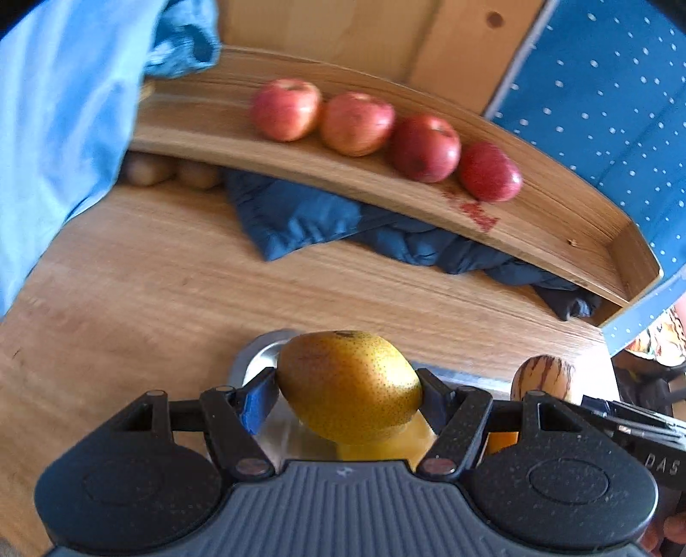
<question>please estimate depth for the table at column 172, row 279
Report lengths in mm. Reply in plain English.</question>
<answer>The z-distance from the camera to the table at column 172, row 279 is 232 mm.</answer>
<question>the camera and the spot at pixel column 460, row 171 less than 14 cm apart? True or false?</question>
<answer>False</answer>
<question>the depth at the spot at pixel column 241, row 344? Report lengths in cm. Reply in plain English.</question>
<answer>The camera is separated from the spot at pixel column 241, row 344 by 22.1 cm.</answer>
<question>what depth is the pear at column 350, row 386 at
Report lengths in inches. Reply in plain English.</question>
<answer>The pear at column 350, row 386 has a depth from the camera of 4.5 in.</answer>
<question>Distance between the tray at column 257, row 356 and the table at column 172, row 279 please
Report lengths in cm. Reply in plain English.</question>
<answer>The direct distance between the tray at column 257, row 356 and the table at column 172, row 279 works out to 10.2 cm.</answer>
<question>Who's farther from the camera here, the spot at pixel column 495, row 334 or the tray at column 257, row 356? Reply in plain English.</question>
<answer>Of the spot at pixel column 495, row 334 and the tray at column 257, row 356, the more distant from the viewpoint is the spot at pixel column 495, row 334.</answer>
